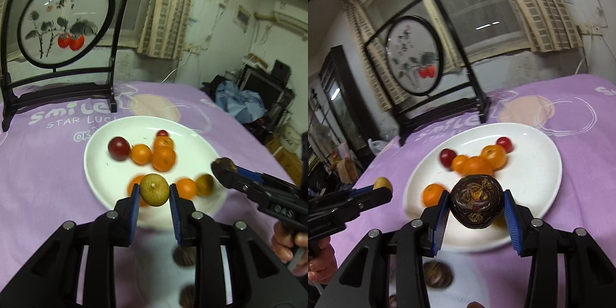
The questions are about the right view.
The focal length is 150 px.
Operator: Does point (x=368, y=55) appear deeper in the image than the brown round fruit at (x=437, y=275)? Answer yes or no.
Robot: yes
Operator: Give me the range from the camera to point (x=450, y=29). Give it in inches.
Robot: 12.7 in
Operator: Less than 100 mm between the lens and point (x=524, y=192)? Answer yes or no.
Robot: no
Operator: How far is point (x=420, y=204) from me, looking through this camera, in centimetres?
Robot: 24.2 cm
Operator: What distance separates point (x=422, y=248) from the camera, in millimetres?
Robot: 65 mm
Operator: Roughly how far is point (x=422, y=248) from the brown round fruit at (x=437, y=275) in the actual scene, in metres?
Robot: 0.113 m
